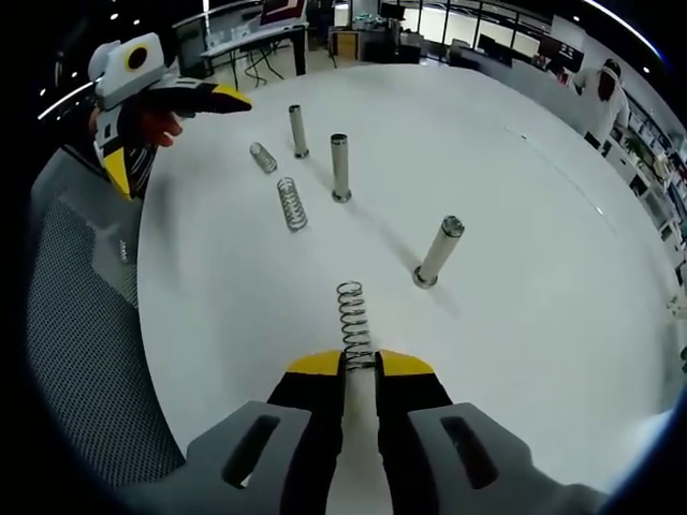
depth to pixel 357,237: 167 millimeters
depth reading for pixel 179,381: 105 millimeters
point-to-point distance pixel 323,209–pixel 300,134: 93 millimeters
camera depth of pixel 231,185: 207 millimeters
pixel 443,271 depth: 150 millimeters
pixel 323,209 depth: 182 millimeters
